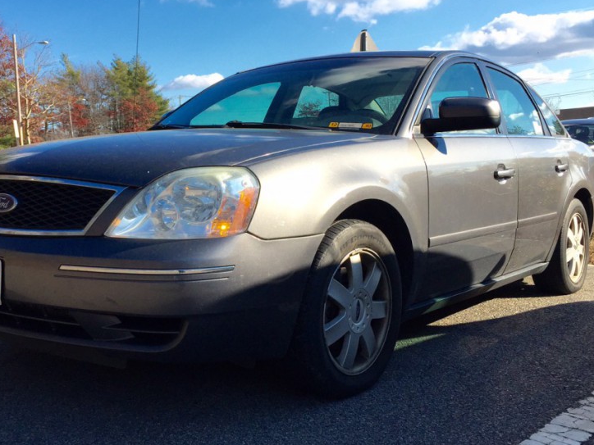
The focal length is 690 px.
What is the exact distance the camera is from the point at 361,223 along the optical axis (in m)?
2.81

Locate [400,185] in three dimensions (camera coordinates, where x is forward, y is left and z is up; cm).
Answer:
(300, -44, 16)

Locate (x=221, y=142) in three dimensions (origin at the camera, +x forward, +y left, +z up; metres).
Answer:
(2.75, 0.30, 0.32)

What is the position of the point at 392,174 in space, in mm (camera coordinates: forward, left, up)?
(2972, -405, 203)

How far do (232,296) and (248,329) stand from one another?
157 millimetres

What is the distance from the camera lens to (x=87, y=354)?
2.37m

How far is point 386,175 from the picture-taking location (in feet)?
9.61

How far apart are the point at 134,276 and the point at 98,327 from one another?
0.90ft

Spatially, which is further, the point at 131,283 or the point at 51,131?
the point at 51,131

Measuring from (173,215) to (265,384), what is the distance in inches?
39.1

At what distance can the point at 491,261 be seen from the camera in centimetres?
375

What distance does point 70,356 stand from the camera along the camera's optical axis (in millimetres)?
2418

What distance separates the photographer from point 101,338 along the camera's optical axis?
7.77ft

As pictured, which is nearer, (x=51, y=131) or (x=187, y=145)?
(x=187, y=145)

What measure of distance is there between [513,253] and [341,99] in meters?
1.34

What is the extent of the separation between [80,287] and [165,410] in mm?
672

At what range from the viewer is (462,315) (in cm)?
428

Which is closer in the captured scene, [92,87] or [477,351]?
[477,351]

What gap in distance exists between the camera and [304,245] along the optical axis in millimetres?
2510

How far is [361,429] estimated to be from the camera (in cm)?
255

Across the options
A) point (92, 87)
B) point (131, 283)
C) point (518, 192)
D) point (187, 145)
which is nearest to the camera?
point (131, 283)

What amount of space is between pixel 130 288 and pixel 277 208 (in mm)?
582

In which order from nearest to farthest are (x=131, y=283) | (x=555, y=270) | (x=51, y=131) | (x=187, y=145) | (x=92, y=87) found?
1. (x=131, y=283)
2. (x=187, y=145)
3. (x=555, y=270)
4. (x=51, y=131)
5. (x=92, y=87)
